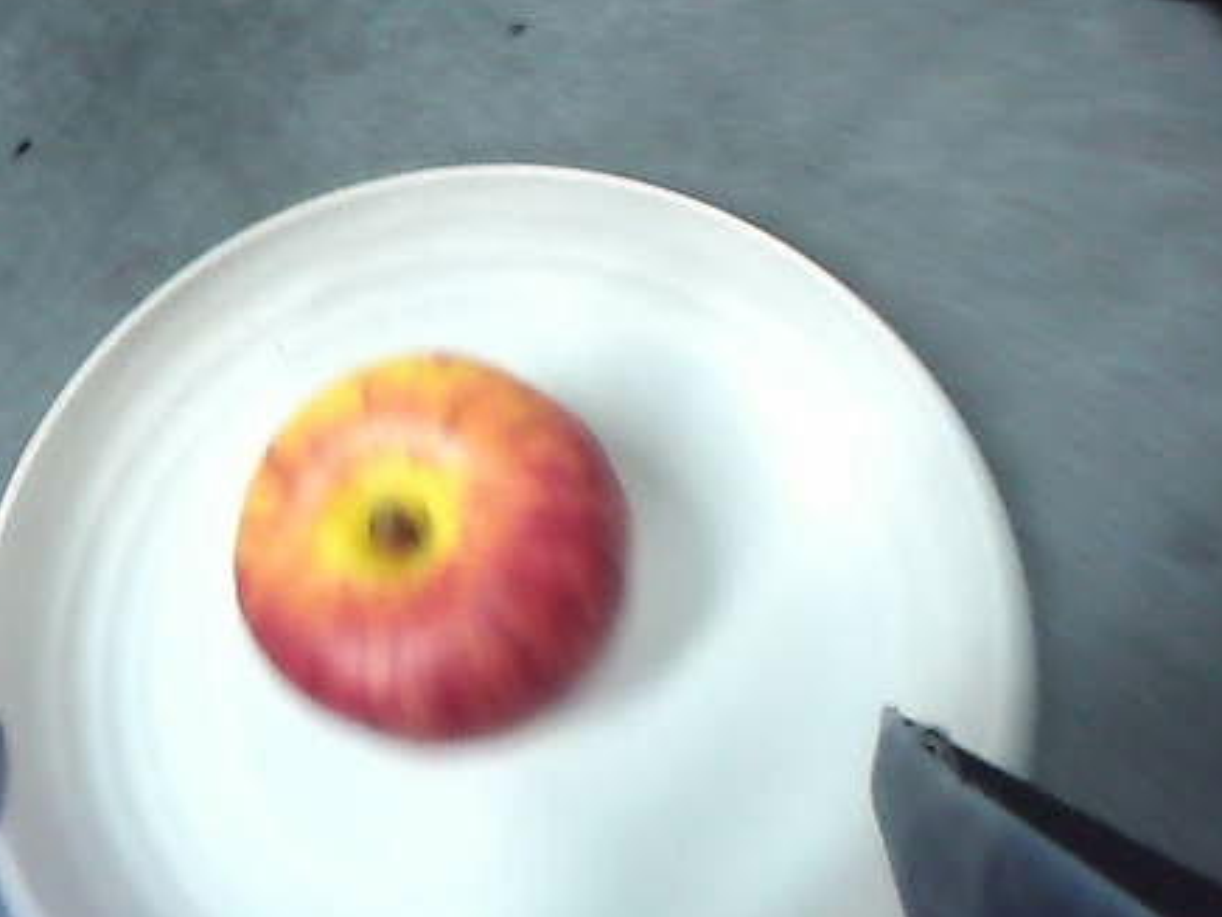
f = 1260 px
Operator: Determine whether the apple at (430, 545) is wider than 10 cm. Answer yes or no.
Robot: no
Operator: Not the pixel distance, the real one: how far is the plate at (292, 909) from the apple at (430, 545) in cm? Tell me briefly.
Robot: approx 9.0 cm
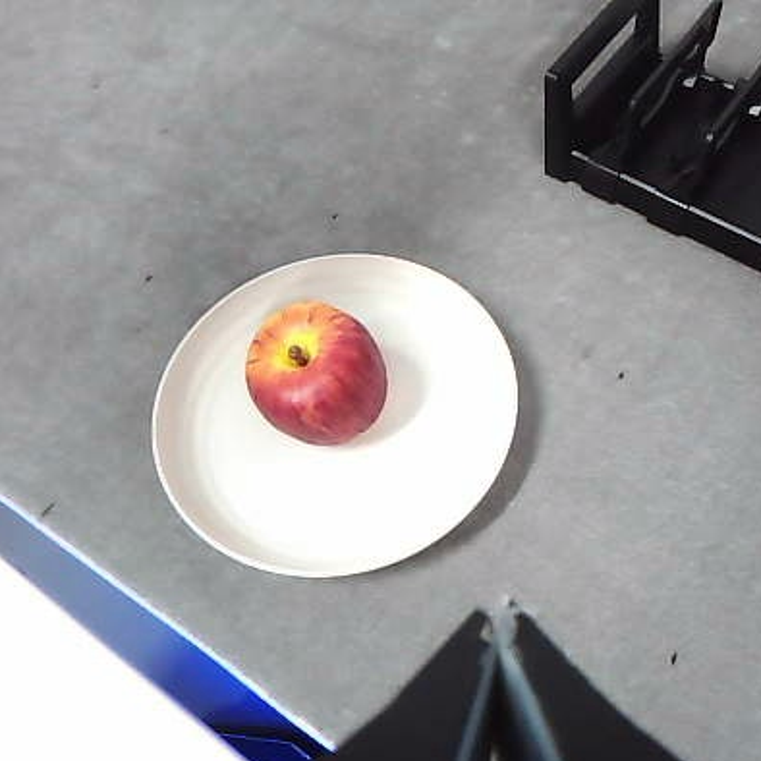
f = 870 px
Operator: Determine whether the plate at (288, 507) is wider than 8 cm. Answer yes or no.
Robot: yes
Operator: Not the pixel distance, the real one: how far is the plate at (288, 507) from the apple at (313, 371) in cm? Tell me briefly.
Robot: approx 8.0 cm
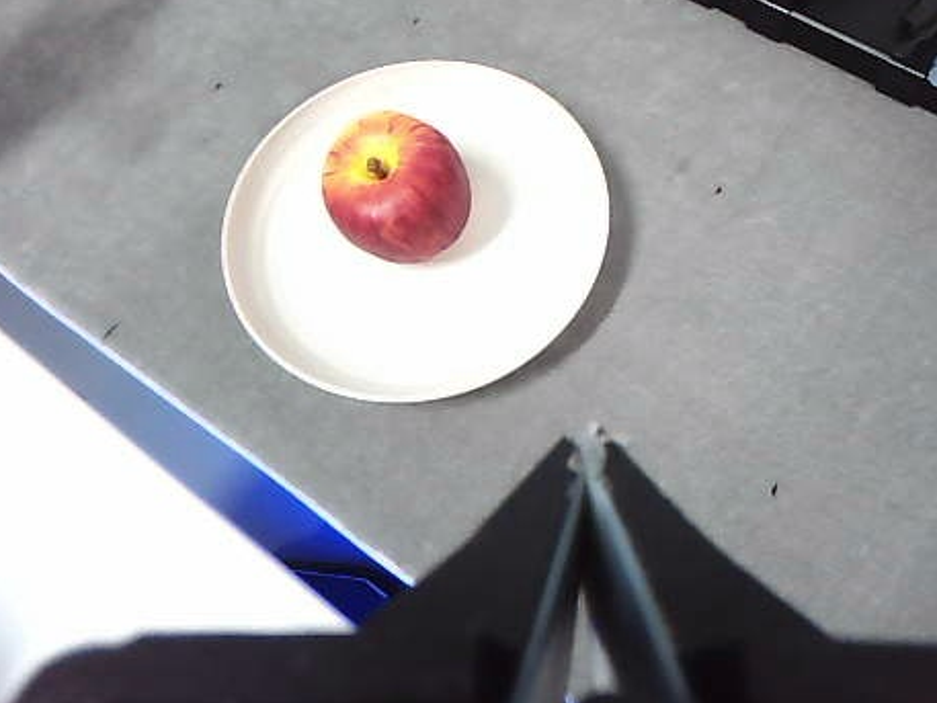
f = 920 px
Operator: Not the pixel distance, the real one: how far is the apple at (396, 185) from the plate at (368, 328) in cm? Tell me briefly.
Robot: approx 8.0 cm
